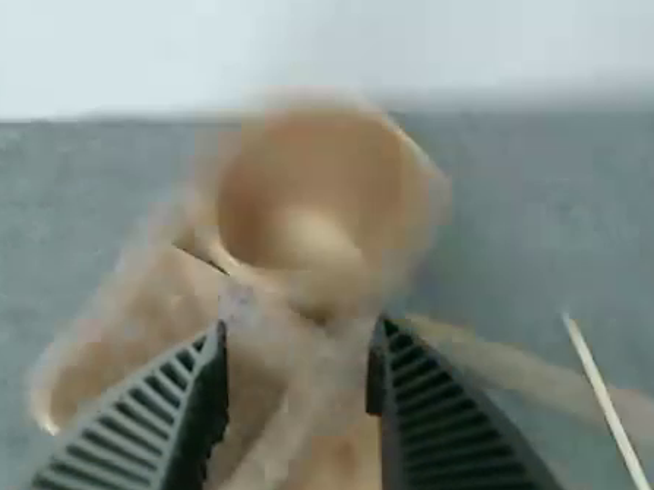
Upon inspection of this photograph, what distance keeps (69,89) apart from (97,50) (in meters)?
0.04

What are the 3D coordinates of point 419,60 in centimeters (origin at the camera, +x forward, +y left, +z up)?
(38.7, -5.3, 10.7)

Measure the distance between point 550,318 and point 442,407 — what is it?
270 millimetres

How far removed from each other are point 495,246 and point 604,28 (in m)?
0.13

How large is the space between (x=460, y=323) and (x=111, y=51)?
24.5 cm

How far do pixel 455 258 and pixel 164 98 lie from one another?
20.5 centimetres

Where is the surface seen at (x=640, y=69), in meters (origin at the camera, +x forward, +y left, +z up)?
(0.409, -0.185, 0.104)

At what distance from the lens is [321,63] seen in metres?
0.39

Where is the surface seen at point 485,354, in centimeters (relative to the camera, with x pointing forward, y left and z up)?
(34.4, -7.9, -5.5)

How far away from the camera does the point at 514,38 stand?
0.38 m

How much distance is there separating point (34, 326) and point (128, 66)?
159mm

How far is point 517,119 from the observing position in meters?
0.39

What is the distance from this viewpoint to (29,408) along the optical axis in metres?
0.34

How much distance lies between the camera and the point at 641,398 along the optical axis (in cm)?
34.9

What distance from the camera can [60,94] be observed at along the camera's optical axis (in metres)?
0.41

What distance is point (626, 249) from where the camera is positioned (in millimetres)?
375

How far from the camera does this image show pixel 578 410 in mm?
342

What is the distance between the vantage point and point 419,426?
0.10 metres
